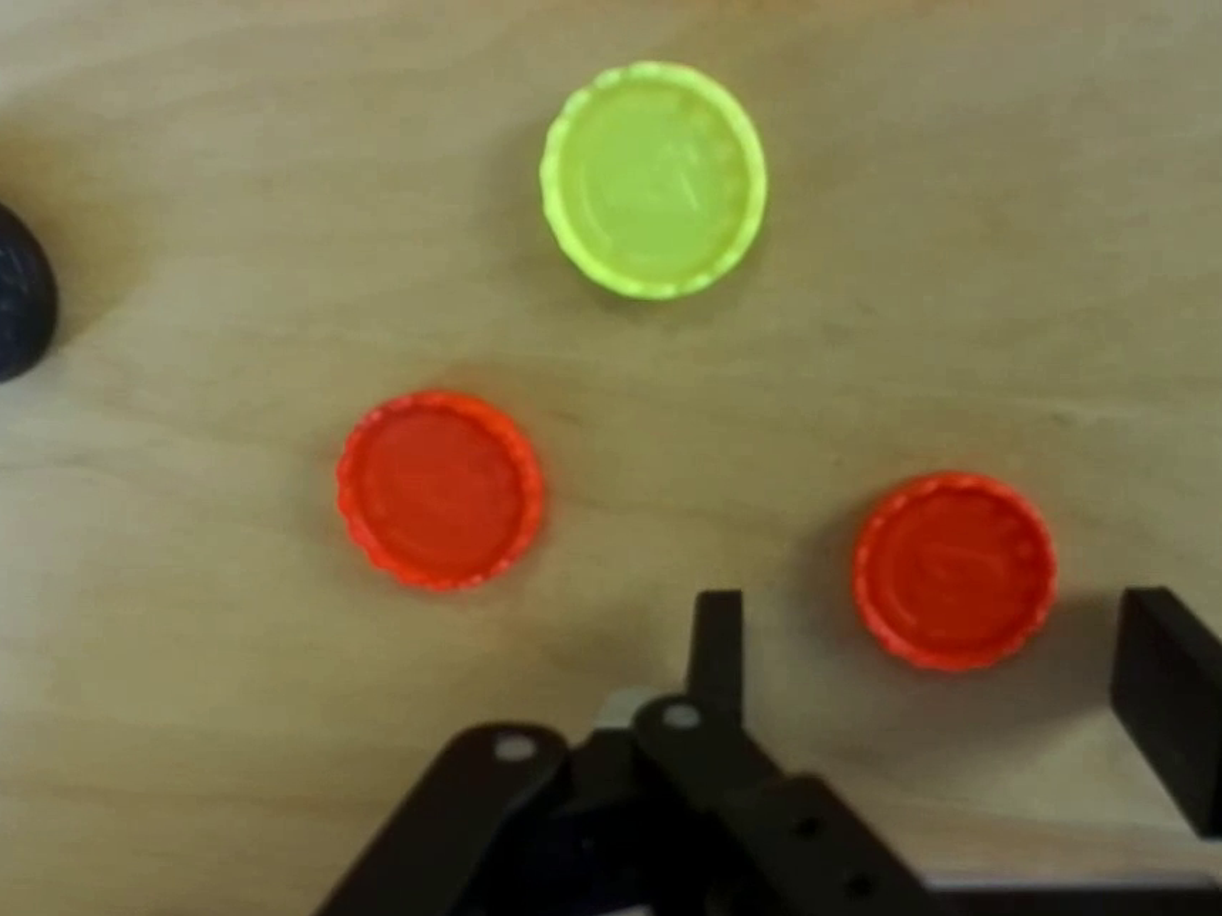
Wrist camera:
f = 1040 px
Estimate depth: the red token near (x=956, y=571). [millimetres] Just the number. -> 166
How far from the camera would you say the yellow token near (x=653, y=179) is? [millimetres] Just the number. -> 152
Jaw opening for the yellow token near (x=653, y=179)? [millimetres] Just the number. -> 33
Does the red token near (x=956, y=571) have a width larger than 20 millimeters? -> Yes.
Distance, the yellow token near (x=653, y=179) to the red token near (x=956, y=571)? [millimetres] Just the number. -> 76
